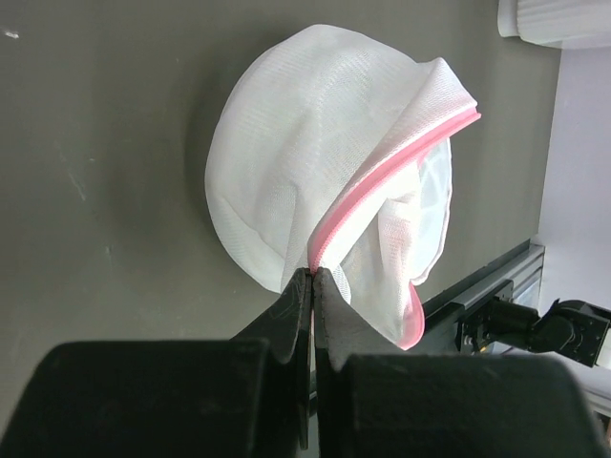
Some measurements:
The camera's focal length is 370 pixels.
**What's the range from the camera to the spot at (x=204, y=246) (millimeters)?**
214 mm

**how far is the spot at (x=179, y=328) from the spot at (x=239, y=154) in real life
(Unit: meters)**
0.104 m

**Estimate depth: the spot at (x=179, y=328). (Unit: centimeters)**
21.1 cm

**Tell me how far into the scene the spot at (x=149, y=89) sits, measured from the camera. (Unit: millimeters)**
178 mm

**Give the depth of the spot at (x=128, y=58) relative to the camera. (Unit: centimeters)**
16.9 cm

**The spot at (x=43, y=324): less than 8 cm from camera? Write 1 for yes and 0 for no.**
0

